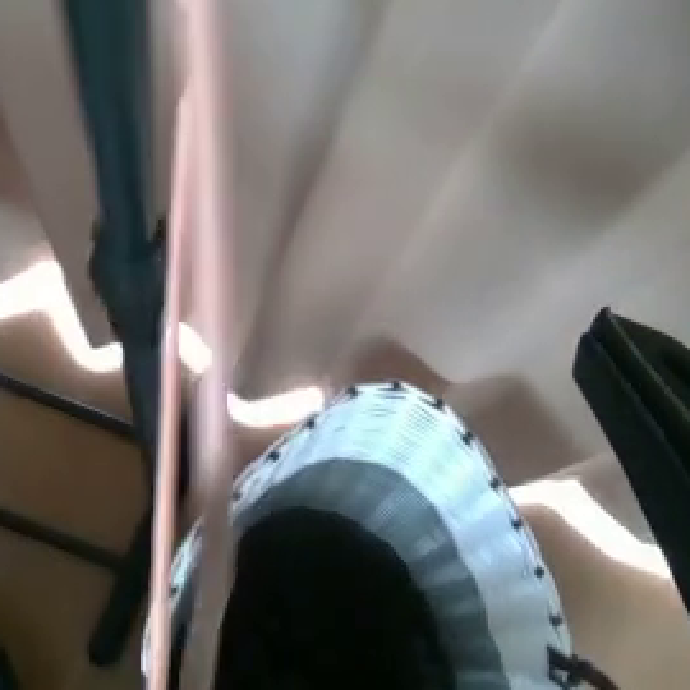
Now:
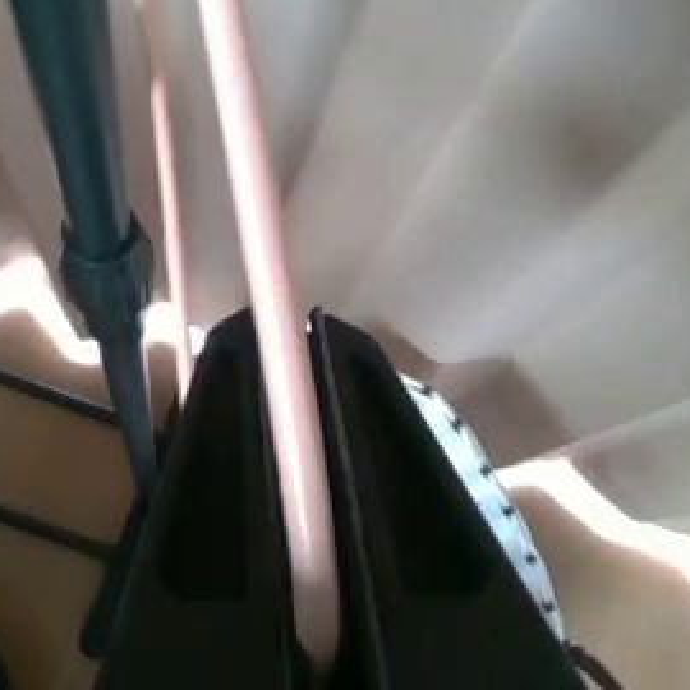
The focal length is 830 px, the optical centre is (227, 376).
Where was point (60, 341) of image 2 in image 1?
[73, 347]
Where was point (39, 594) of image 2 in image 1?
[49, 597]
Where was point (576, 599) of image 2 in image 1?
[585, 617]
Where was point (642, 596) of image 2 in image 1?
[651, 617]
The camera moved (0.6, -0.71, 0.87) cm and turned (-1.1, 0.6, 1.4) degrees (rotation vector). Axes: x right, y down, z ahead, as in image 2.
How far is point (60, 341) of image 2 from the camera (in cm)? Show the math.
Same point in image 1: (73, 347)
Lens distortion: small
Without the rotation = (73, 347) rotated by (1.1, -0.6, -1.4) degrees = (63, 335)
Parallax in y = 335 - 341 = -6 px, too small to triangulate
Depth by eye ≈ 102.2 cm
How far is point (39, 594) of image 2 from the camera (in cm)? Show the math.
Same point in image 1: (49, 597)
Lens distortion: small
Without the rotation = (49, 597) rotated by (1.1, -0.6, -1.4) degrees = (46, 585)
Parallax in y = 585 - 594 = -9 px, too small to triangulate
Depth by eye ≈ 98.2 cm
